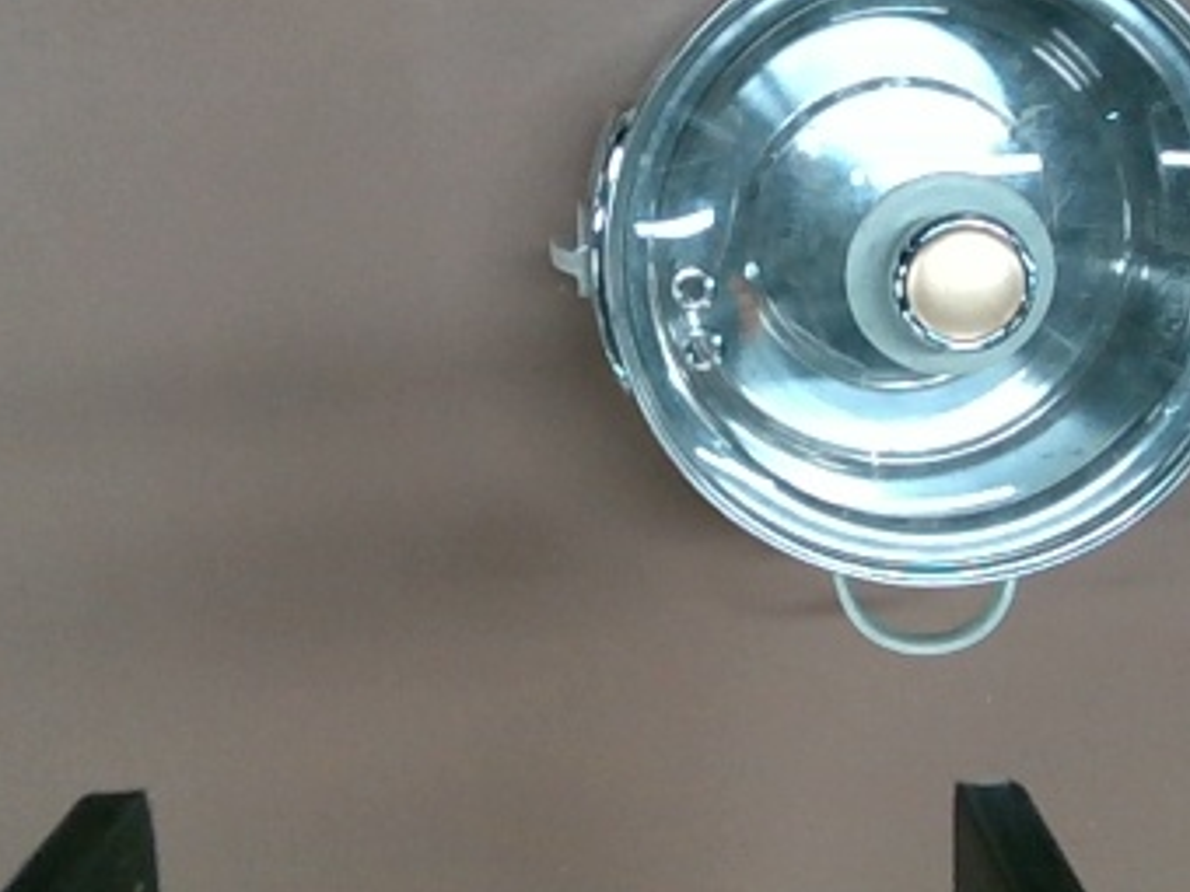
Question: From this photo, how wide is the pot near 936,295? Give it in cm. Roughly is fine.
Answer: ~24cm

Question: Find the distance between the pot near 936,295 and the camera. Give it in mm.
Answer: ~433mm

